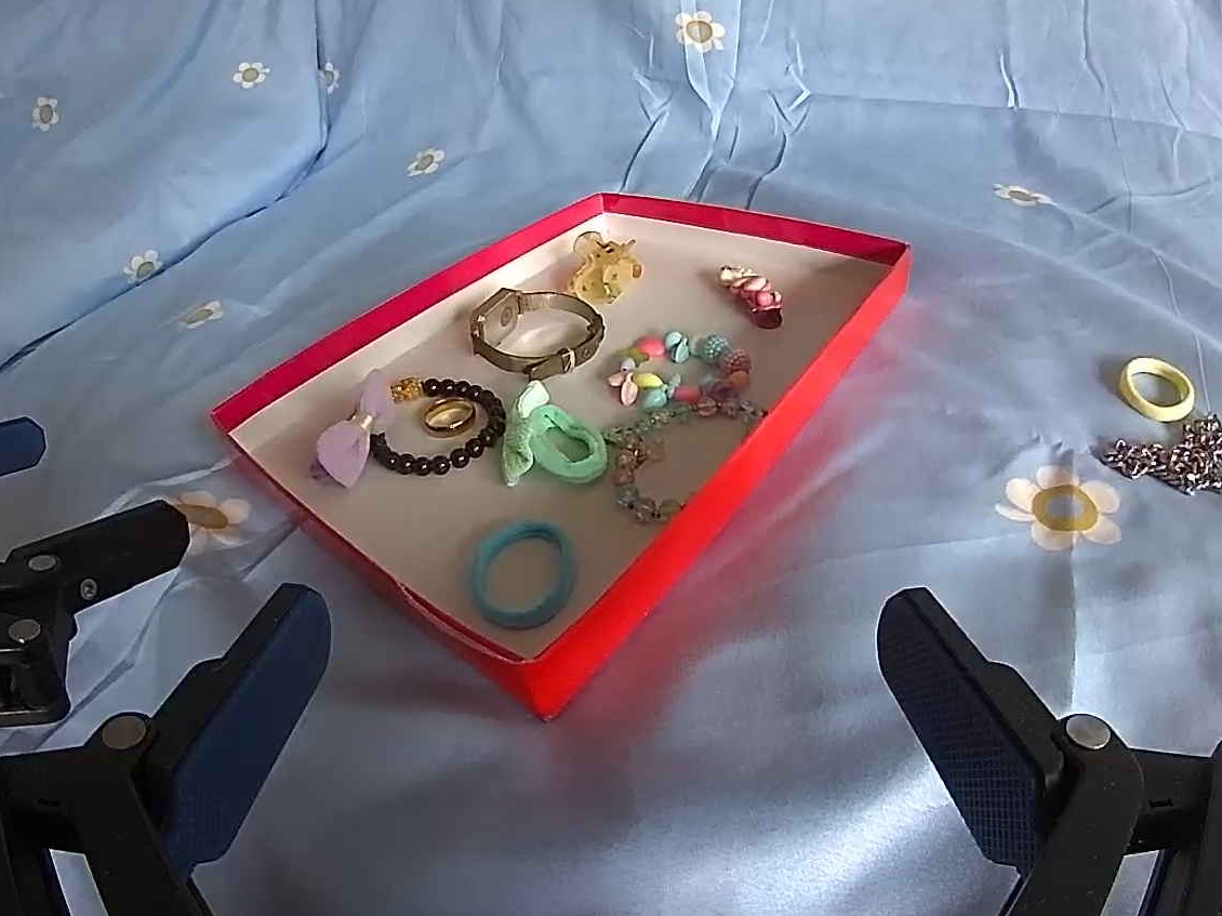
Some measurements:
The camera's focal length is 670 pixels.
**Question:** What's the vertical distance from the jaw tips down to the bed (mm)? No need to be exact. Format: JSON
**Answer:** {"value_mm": 44}

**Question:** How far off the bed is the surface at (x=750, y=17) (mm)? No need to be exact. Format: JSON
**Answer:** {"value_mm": 122}

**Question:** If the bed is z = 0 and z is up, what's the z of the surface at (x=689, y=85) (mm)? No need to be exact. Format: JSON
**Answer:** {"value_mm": 65}

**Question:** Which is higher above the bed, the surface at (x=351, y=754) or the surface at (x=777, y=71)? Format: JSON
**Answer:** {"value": "surface at (x=777, y=71)"}

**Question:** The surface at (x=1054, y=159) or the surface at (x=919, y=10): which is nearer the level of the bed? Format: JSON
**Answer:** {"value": "surface at (x=1054, y=159)"}

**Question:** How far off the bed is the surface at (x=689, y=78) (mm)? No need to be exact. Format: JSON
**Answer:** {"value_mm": 71}

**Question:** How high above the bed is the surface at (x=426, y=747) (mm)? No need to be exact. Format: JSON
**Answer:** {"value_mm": 0}

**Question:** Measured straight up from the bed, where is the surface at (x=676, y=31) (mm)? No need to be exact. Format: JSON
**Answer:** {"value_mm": 117}

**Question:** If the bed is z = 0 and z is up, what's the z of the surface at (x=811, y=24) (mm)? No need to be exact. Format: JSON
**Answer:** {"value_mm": 112}

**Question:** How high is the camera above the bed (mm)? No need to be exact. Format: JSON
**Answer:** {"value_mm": 144}

